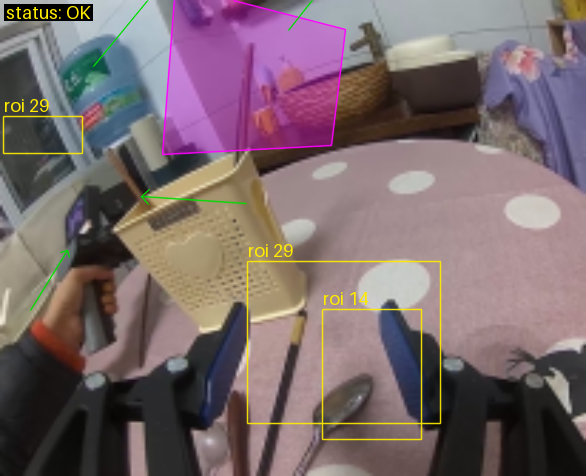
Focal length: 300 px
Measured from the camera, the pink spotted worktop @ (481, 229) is 26.6 cm away.
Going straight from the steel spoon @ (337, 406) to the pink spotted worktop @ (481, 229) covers 22.9 cm.
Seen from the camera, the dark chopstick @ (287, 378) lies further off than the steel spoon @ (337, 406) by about 4.7 cm.
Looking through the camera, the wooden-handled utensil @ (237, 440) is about 18.6 cm away.
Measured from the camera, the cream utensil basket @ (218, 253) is 24.9 cm away.
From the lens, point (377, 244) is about 32.5 cm away.
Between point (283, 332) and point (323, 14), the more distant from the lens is point (323, 14).
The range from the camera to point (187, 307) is 29.9 cm.
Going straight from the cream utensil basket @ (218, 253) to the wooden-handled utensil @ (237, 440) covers 15.7 cm.
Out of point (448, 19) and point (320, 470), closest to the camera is point (320, 470).
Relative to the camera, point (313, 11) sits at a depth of 90.0 cm.
